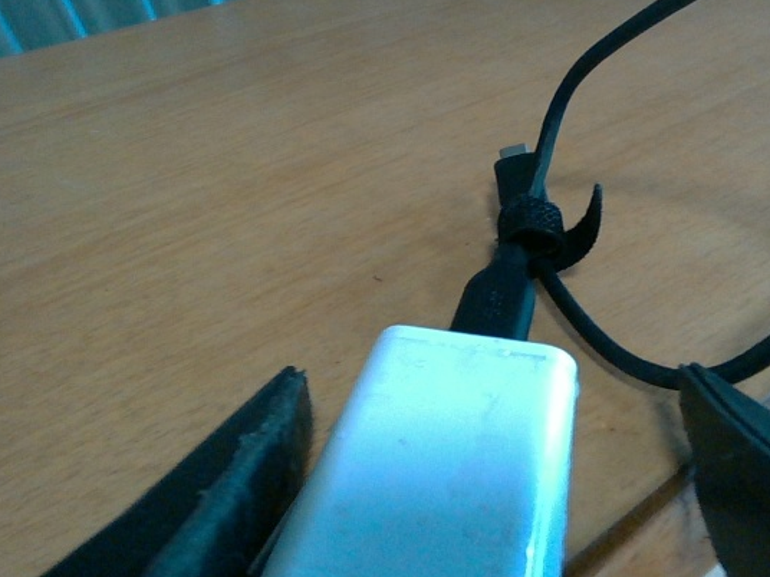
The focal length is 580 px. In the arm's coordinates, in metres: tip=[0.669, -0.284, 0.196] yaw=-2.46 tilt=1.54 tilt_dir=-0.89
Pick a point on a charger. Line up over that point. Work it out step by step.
Charger: pixel (438, 478)
Going straight down, the gripper lands at: (479, 395)
Offset right in the picture ~ -0.008 m
Offset up in the picture ~ -0.022 m
Picture right, in the arm's axes = (cos(yaw), sin(yaw)) = (cos(-2.46), sin(-2.46)) = (-0.777, -0.630)
Picture up, in the arm's axes = (-sin(yaw), cos(yaw)) = (0.630, -0.777)
Move = offset right * picture right + offset up * picture up = -0.008 * (-0.777, -0.630) + (-0.022) * (0.630, -0.777) = (-0.008, 0.022) m
Goal = tip + move = (0.669, -0.284) + (-0.008, 0.022) = (0.661, -0.262) m
Distance to move = sqrt((-0.008)**2 + 0.022**2) = 0.023 m
Already lined up (within 0.02 m)? 0.023 >= 0.02, so no
